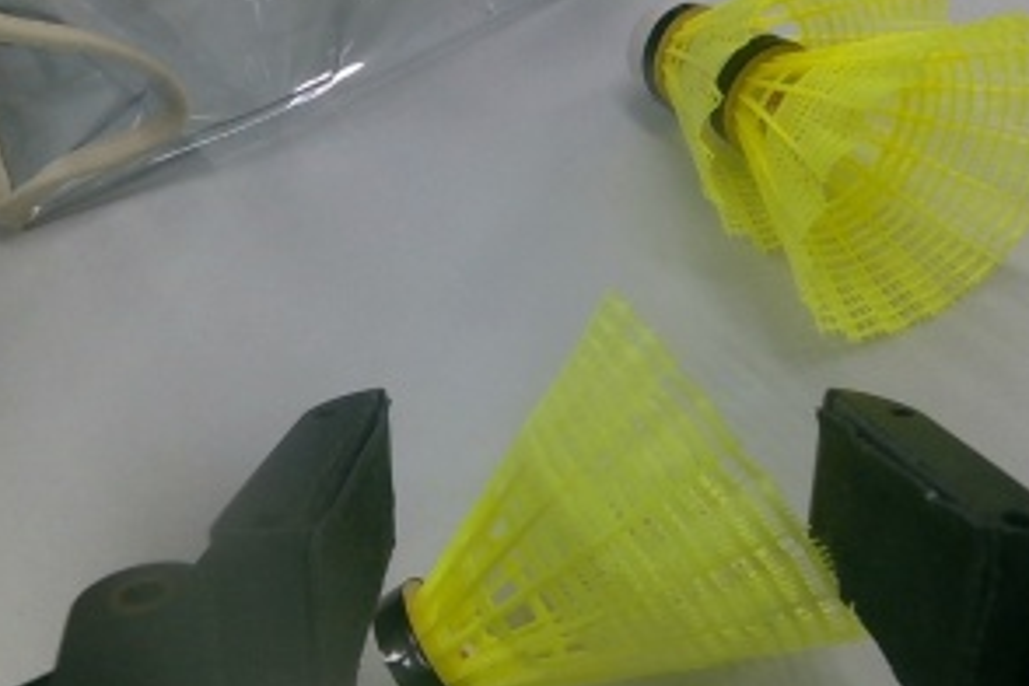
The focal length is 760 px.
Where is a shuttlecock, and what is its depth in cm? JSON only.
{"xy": [883, 141], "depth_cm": 17.4}
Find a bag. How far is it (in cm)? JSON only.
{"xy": [54, 36], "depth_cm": 19.0}
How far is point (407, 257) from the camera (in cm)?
19.9
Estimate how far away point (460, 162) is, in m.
0.217
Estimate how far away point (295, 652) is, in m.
0.069
